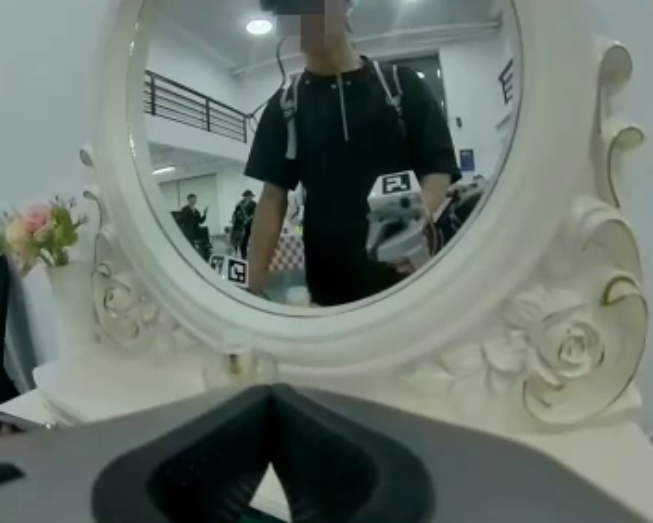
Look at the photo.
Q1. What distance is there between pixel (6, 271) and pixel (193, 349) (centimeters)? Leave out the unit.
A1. 82.3

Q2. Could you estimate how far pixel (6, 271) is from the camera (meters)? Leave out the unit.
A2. 0.511

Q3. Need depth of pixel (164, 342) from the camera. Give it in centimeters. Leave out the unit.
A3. 32.6

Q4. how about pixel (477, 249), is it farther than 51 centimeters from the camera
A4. No

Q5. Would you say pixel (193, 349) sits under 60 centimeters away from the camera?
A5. Yes

